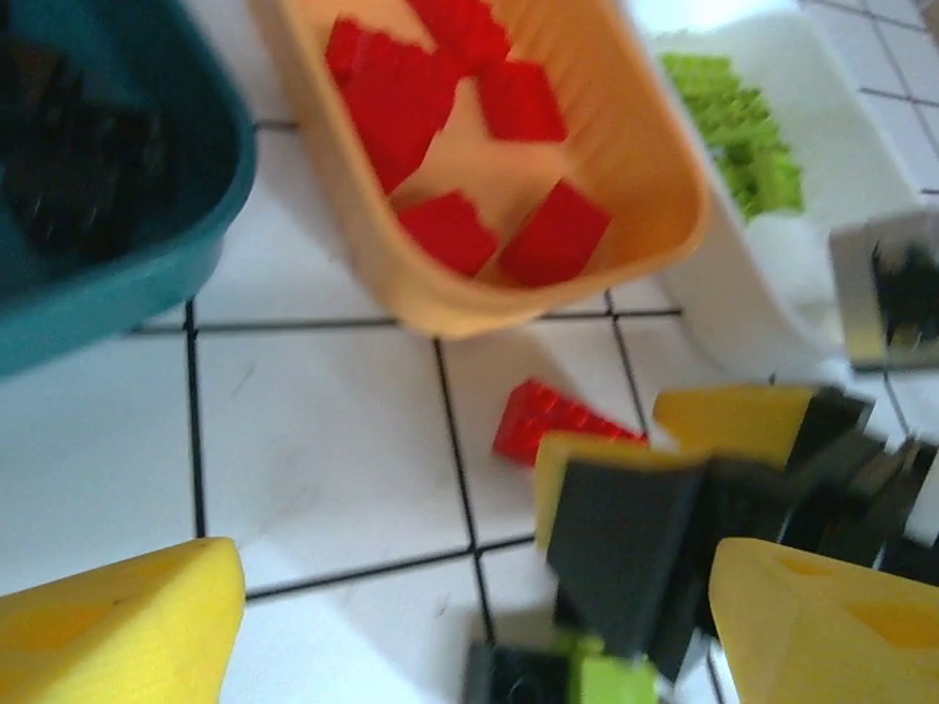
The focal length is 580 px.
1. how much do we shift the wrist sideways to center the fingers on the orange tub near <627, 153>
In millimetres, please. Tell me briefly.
77 millimetres right, roughly.
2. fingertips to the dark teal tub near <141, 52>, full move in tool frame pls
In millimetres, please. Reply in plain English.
129 millimetres left, 79 millimetres up and 184 millimetres forward in the hand's frame.
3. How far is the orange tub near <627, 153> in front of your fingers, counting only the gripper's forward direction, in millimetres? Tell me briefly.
232 millimetres ahead.
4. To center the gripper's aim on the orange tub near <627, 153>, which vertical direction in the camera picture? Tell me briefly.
Direction: up.
